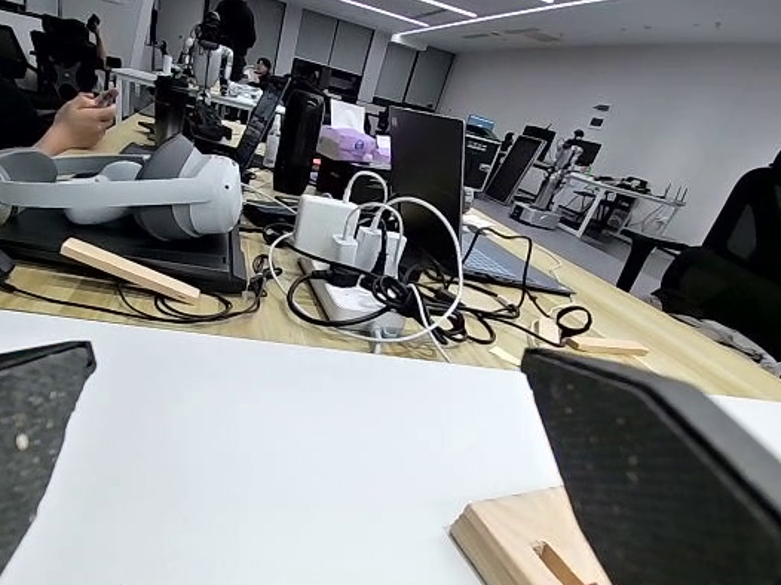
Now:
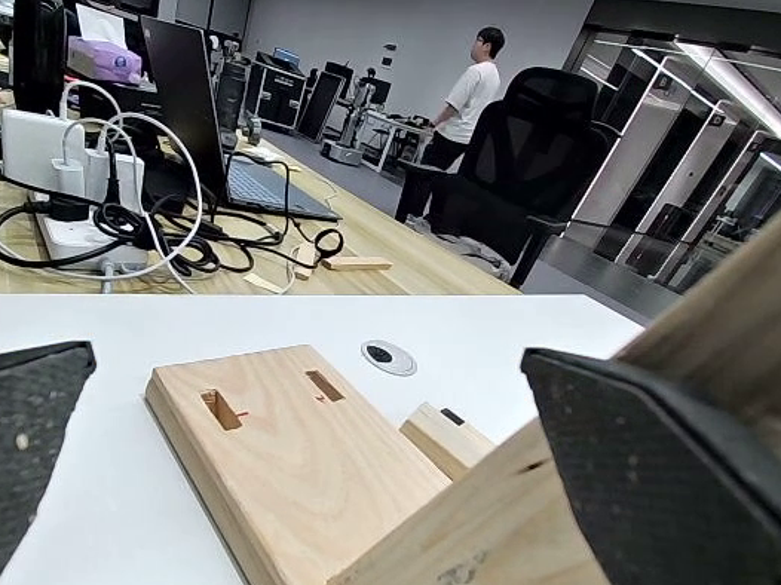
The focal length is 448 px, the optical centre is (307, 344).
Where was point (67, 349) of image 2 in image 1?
on the gripper
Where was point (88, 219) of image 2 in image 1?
[357, 286]
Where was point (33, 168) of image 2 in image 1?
[318, 241]
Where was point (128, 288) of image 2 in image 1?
[390, 351]
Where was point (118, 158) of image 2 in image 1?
[388, 235]
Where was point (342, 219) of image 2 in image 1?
[575, 293]
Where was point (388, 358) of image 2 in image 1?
hidden
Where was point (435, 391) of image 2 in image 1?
hidden
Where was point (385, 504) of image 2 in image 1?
out of view
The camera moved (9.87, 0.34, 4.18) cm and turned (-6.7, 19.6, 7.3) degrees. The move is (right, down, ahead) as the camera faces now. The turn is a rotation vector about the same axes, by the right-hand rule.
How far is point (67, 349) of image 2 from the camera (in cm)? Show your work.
Match in image 1: it moves with the camera, so can't triangulate
Estimated depth: about 8.5 cm
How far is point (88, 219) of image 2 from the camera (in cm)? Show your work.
Match in image 1: (357, 286)
Lens distortion: small
With the camera's turn undone = (357, 286) rotated by (6.7, -19.6, -7.3) degrees = (189, 233)
Shift in x = 189 - 88 = 101 px
Pixels from centre = 189 - 307 = -118 px
Depth = (focal length * move right - pixels from centre * move ahead) / shift = (448 * 9.87 - (-118) * 4.18) / 101 = (4421.76 - (-493.24)) / 101 = 4915 / 101 = 48.7 cm
